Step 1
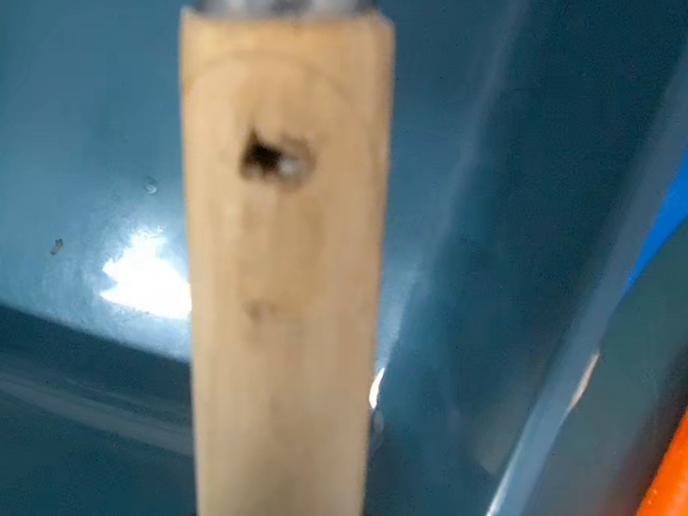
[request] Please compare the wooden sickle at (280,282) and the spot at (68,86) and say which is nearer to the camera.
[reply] The wooden sickle at (280,282).
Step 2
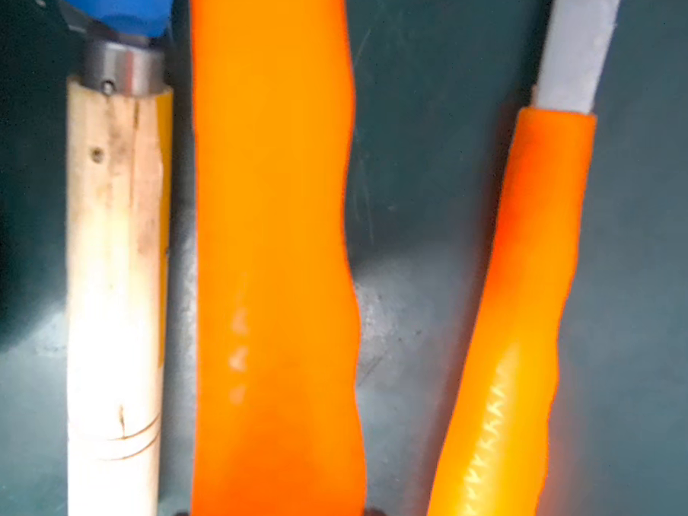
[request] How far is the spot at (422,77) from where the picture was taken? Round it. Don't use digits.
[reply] Twelve centimetres.
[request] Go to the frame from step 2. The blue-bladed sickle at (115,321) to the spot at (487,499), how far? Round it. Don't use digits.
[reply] Ten centimetres.
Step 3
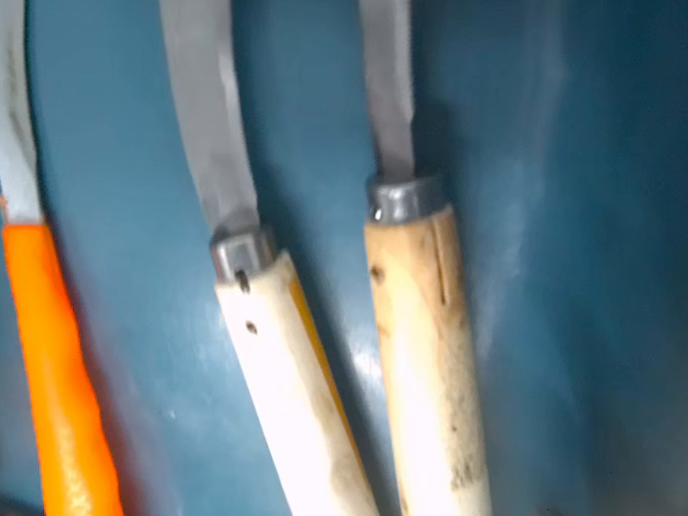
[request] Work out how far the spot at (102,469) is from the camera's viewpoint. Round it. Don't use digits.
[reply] Sixteen centimetres.
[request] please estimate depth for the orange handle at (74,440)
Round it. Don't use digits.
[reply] Fifteen centimetres.
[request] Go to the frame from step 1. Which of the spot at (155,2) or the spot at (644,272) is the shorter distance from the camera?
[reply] The spot at (155,2).
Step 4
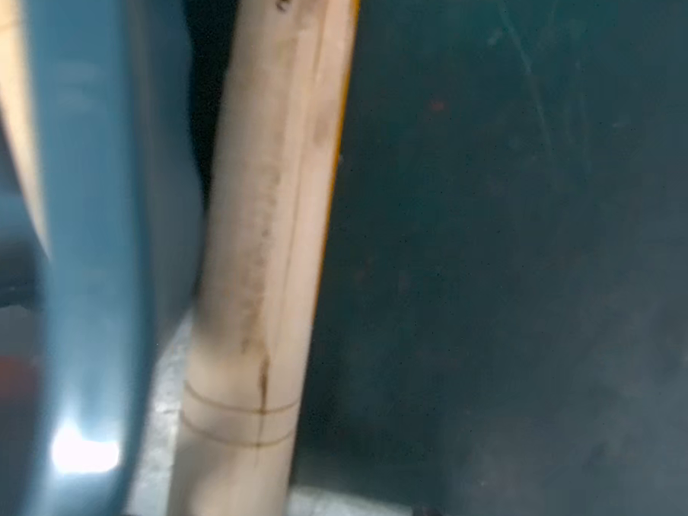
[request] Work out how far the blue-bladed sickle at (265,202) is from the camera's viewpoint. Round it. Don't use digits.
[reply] Nine centimetres.
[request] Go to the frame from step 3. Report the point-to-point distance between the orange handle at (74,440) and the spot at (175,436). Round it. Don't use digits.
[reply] Three centimetres.
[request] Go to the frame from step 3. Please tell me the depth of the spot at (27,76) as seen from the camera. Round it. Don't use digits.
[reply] Thirteen centimetres.
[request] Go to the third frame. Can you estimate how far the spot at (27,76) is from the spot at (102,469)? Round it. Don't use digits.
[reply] Twelve centimetres.
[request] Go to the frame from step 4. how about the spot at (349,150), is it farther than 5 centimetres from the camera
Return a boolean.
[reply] True
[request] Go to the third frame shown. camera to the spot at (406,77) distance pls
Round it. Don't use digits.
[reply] Eleven centimetres.
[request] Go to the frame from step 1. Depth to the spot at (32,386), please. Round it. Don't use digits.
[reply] Nineteen centimetres.
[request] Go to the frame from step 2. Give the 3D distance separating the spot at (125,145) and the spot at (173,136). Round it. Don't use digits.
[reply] Two centimetres.
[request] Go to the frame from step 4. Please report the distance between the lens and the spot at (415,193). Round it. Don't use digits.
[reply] Eleven centimetres.
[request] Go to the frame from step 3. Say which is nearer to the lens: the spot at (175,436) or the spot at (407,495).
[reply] The spot at (407,495).
